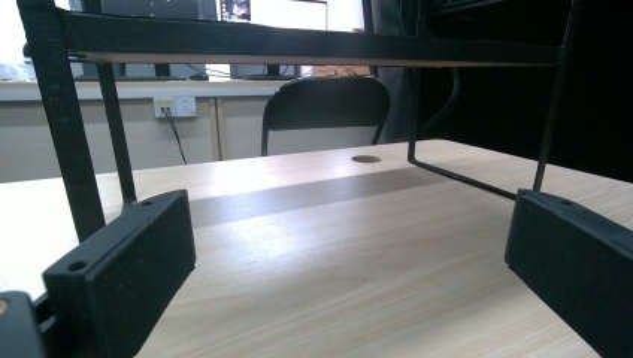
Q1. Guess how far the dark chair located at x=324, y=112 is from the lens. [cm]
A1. Maybe 110.0 centimetres.

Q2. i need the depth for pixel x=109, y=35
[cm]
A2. 20.1 centimetres or so.

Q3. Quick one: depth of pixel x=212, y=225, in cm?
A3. Depth: 34.3 centimetres.

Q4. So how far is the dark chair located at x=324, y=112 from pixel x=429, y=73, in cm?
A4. ~79.6 centimetres

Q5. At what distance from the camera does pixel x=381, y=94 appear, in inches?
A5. Around 44.0 inches.

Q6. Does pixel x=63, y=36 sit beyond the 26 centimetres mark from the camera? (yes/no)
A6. no

